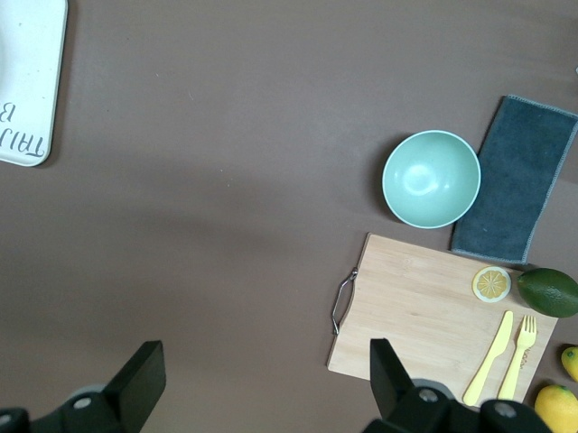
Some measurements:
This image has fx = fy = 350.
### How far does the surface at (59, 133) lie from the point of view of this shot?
Depth: 52.0 cm.

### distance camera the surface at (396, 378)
About 11.6 cm.

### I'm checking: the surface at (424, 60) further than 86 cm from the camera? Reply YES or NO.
NO.

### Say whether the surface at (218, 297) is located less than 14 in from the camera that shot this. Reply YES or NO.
NO.

